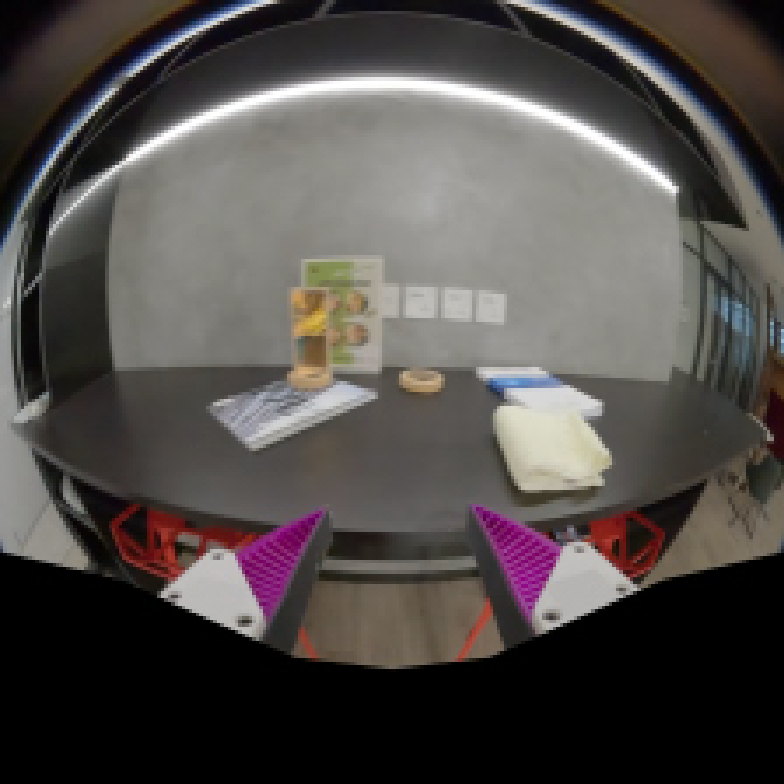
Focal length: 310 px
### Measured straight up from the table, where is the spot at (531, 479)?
Its height is 1.9cm.

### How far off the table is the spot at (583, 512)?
Its height is 0.0cm.

